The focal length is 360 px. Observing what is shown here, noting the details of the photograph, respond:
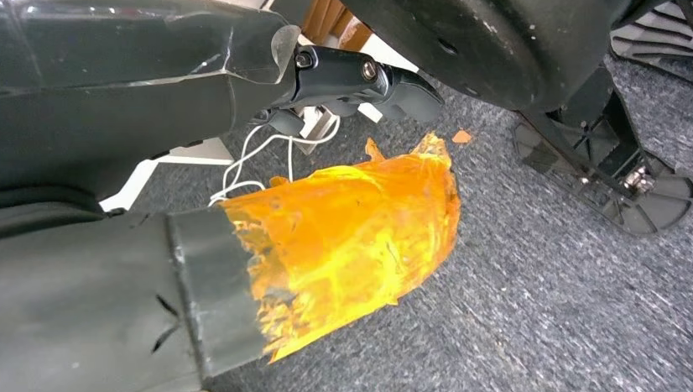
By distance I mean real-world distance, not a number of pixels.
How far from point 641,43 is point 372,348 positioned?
61.2cm

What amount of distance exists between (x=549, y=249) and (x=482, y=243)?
0.300 ft

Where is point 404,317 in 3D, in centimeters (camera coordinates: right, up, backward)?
(9.7, -20.3, -60.7)

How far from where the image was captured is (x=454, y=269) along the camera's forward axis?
0.58 m

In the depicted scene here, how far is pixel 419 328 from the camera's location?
59.1cm

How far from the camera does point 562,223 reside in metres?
0.52

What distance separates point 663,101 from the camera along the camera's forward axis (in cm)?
48.2

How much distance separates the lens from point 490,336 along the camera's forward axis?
535 mm

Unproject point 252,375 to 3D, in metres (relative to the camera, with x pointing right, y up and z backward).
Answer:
(-0.186, -0.356, -0.717)

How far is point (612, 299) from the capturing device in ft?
1.54

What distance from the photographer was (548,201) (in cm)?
53.3

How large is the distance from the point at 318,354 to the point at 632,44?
699 mm

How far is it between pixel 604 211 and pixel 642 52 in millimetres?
231

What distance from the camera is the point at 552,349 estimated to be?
0.49m

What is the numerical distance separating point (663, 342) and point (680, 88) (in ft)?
1.06

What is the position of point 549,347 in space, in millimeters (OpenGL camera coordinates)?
(278, -207, -495)

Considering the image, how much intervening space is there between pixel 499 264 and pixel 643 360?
0.635 ft

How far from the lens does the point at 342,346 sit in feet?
2.12
